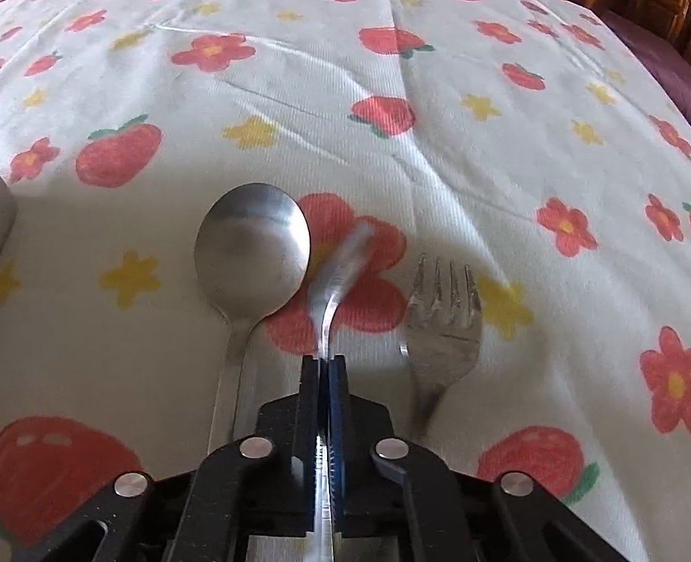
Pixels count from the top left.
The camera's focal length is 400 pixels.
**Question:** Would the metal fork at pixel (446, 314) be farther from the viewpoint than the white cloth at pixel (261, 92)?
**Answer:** No.

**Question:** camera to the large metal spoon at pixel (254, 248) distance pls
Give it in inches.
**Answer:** It's 5.5 inches away.

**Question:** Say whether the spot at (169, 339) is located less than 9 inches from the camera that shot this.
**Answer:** Yes.

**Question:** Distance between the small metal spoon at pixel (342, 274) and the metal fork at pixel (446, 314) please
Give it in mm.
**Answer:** roughly 41 millimeters

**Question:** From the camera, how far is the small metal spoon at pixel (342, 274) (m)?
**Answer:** The small metal spoon at pixel (342, 274) sits about 0.148 meters away.

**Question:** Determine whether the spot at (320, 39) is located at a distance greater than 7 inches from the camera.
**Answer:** Yes.

